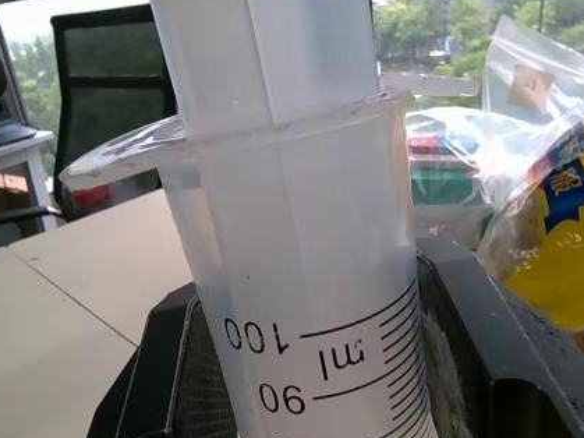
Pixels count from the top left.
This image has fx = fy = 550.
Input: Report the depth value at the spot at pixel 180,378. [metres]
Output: Around 0.069 metres
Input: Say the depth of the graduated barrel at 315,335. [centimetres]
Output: Around 7.3 centimetres
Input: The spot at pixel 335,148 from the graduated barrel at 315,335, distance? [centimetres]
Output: Around 2.5 centimetres
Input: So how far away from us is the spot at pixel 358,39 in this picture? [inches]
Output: Around 2.8 inches
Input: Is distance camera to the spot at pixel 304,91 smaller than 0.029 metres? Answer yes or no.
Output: No
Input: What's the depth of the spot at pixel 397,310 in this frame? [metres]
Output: Around 0.078 metres
